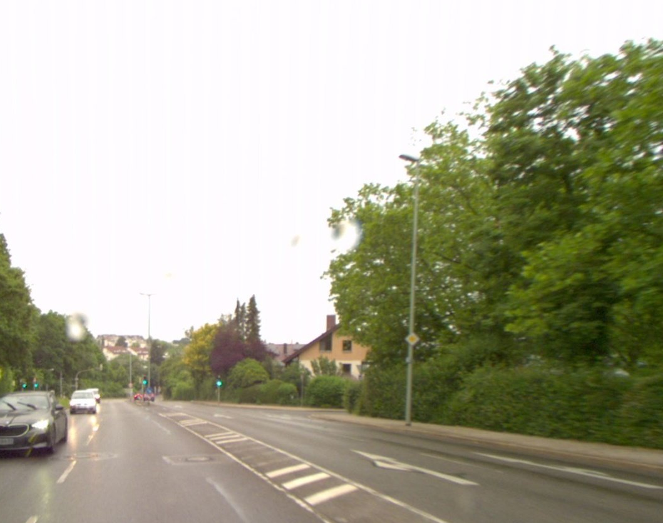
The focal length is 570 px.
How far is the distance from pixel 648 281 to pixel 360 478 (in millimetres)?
8381

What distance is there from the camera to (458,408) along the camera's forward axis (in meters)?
22.7

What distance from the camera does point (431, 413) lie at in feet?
79.7

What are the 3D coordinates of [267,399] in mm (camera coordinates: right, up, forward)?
(-5748, -12520, 52600)

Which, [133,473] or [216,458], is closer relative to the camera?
[133,473]

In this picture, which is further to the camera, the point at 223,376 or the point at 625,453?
the point at 223,376

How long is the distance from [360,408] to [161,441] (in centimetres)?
1742

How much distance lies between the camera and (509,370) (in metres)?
24.4

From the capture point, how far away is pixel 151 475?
9577 mm

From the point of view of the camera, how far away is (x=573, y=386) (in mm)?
17846

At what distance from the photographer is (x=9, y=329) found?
85.1 feet

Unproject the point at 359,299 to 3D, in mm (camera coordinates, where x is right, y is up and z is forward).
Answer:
(1030, -1755, 27288)

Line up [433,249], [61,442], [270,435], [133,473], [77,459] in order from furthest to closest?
[433,249] > [270,435] > [61,442] > [77,459] > [133,473]

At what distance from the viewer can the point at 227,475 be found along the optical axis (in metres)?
9.80

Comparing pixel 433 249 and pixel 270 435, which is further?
pixel 433 249

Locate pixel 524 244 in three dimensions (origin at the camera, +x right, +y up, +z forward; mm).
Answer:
(5472, 274, 20560)

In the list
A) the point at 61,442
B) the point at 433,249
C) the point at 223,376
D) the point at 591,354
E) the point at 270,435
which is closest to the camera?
the point at 61,442

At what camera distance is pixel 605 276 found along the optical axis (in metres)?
18.2

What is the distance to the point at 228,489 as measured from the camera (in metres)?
8.42

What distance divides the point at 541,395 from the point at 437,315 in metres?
10.9

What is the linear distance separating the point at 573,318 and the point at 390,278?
11690mm

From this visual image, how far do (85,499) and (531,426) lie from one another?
15009 millimetres

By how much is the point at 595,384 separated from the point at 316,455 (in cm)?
783
